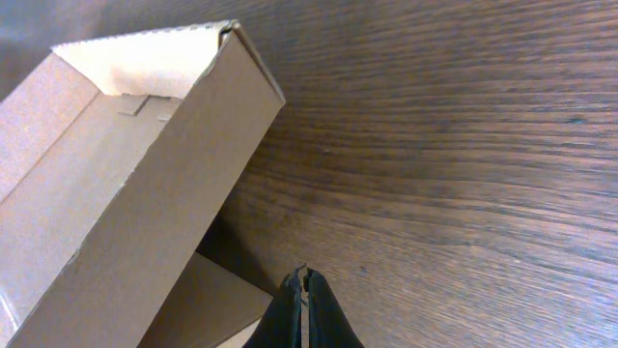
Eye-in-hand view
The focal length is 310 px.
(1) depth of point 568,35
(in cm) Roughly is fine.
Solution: 9 centimeters or so.
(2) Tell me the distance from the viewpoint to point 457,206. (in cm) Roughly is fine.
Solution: Somewhere near 11 centimeters.
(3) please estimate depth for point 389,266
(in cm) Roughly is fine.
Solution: It's 13 centimeters away.
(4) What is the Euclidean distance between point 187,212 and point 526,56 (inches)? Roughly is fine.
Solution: Approximately 5 inches.
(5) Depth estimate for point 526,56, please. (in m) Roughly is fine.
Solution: The camera is 0.10 meters from point 526,56.
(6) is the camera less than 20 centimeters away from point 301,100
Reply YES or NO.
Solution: YES
